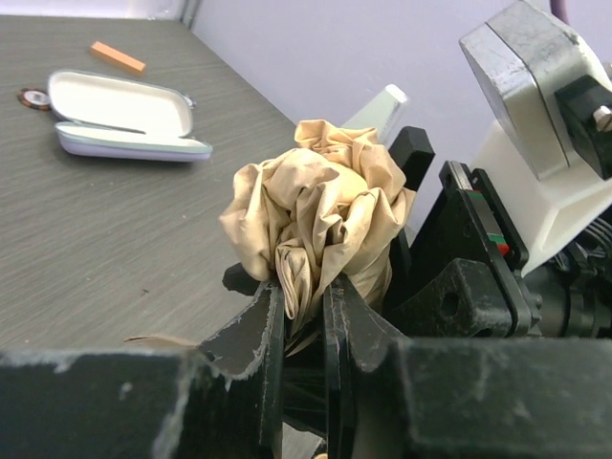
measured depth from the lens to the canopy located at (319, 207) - 124 millimetres.
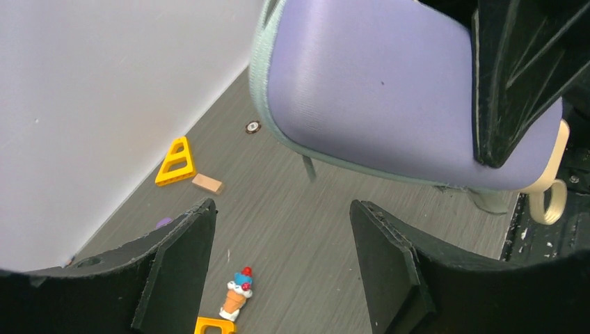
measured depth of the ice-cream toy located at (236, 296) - 450 millimetres.
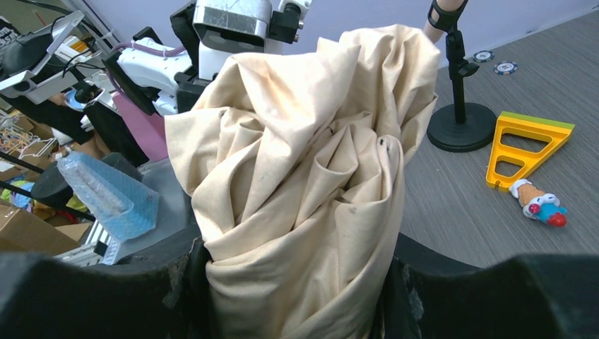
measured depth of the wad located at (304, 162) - 76 millimetres.
